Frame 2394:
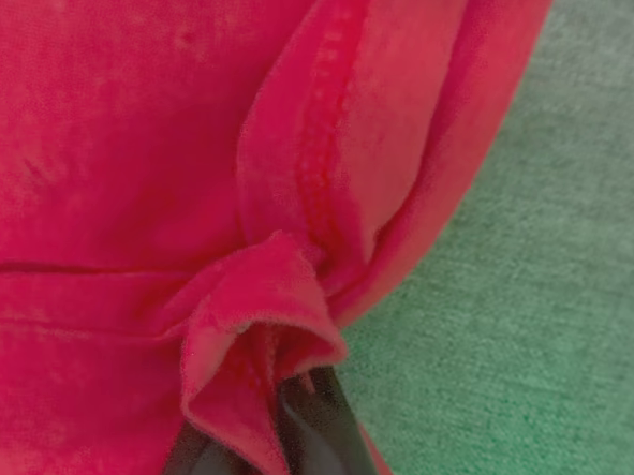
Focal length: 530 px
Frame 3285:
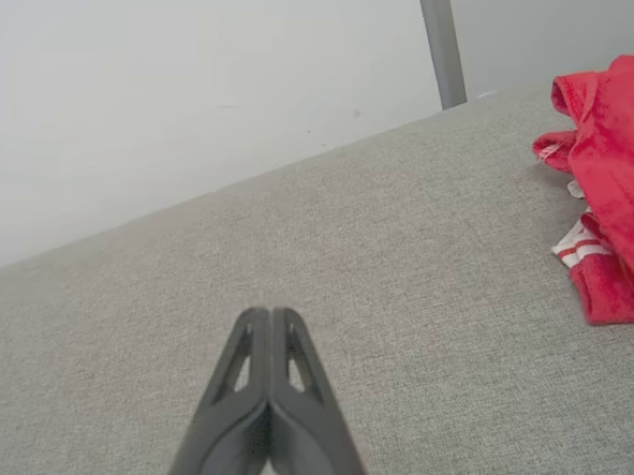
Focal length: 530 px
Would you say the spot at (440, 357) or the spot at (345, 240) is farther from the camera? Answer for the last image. spot at (345, 240)
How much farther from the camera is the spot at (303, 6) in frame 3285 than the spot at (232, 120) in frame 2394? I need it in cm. 51.8
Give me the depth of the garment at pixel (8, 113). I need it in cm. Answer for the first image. 7.7
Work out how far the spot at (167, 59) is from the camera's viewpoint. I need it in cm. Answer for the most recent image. 60.8
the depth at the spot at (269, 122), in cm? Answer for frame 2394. 7.4
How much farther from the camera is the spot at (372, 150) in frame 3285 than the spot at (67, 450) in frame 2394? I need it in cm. 33.7
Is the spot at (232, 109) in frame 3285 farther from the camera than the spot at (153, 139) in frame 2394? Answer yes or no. Yes.
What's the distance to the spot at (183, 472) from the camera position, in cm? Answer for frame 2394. 6.3
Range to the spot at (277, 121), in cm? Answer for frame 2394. 7.3
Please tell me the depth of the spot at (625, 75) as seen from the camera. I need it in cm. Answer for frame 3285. 28.8
